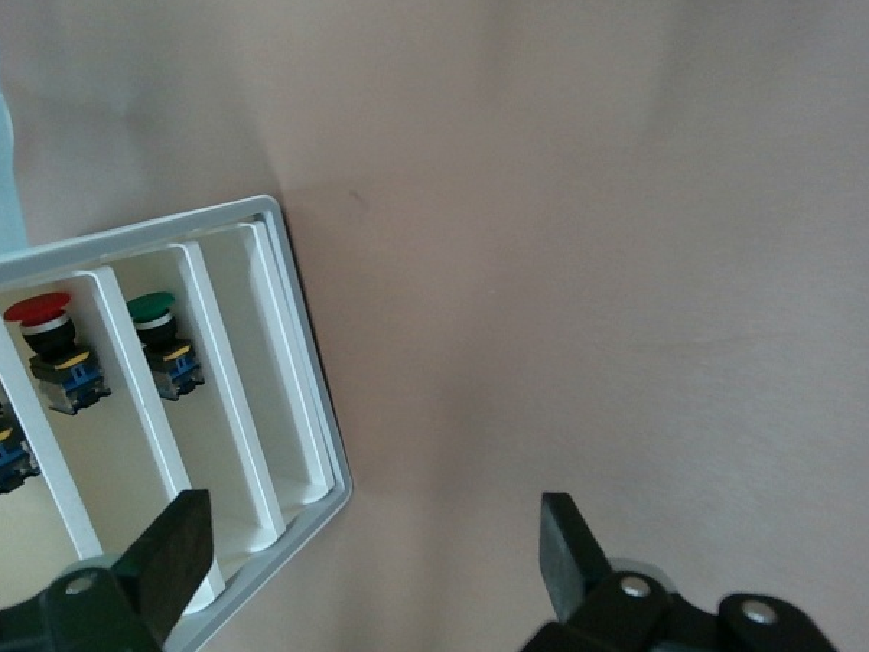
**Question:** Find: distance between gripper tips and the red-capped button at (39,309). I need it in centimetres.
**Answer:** 30.1 cm

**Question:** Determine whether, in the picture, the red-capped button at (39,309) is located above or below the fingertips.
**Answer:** above

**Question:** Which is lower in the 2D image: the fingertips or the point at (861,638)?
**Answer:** the point at (861,638)

